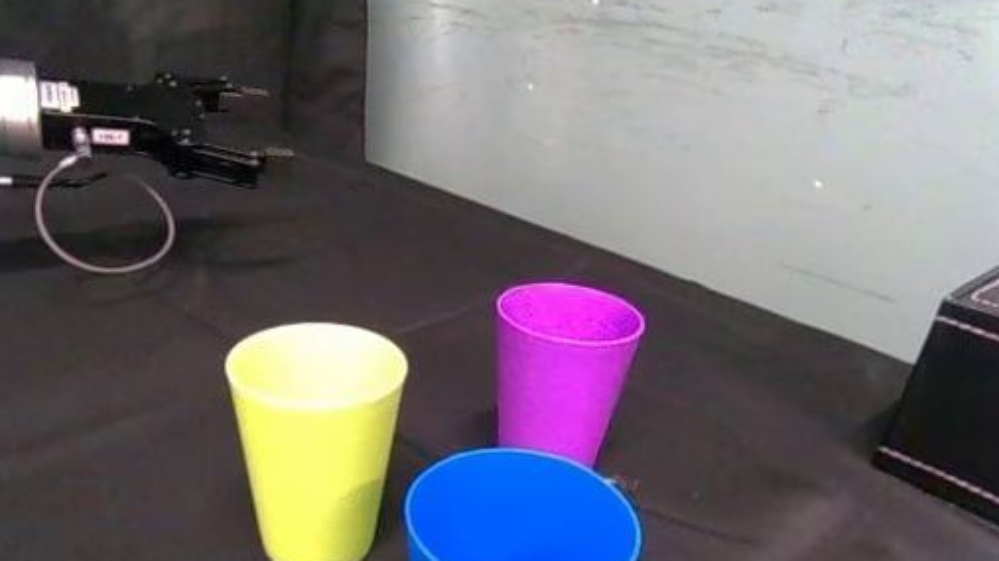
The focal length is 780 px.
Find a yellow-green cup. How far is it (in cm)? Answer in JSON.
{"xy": [316, 386], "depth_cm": 30.8}
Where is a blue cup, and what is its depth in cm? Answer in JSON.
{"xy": [527, 544], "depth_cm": 24.7}
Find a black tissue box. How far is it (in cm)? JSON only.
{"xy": [978, 432], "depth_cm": 35.6}
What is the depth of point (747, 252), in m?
0.846
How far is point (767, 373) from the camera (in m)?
0.482
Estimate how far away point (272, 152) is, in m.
0.499
